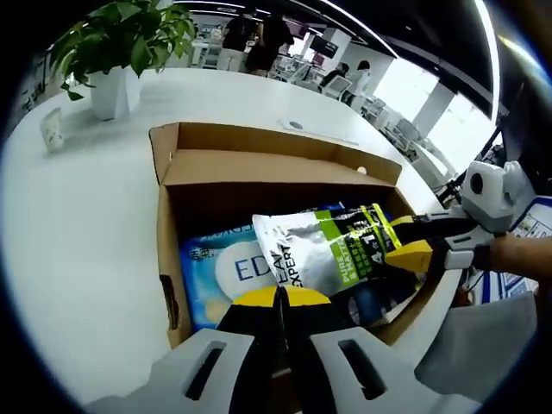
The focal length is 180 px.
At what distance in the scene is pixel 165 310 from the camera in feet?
0.402

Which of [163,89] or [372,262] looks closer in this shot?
[372,262]

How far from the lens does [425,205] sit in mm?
495

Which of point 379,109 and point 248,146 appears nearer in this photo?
point 248,146

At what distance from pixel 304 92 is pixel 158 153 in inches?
36.44

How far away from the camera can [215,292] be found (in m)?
0.126

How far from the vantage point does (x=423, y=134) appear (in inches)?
135.54

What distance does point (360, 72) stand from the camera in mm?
2527

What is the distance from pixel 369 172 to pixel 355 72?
3609 millimetres

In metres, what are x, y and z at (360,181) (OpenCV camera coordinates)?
(0.095, -0.029, 0.206)

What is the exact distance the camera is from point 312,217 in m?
0.163

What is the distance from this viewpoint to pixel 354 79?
2.685 metres

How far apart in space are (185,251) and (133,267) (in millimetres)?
72

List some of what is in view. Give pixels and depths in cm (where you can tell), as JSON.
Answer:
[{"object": "small cup", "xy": [52, 129]}, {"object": "white table", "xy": [78, 241]}, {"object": "potted plant", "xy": [116, 52]}, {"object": "open cardboard box", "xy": [172, 260], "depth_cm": 9.2}, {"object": "blue package", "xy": [215, 272], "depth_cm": 13.6}]

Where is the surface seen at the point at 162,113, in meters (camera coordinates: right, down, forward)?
(-0.266, -0.205, 0.305)

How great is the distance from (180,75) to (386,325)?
905 mm

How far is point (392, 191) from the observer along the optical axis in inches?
9.36

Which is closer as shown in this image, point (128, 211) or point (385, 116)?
point (128, 211)
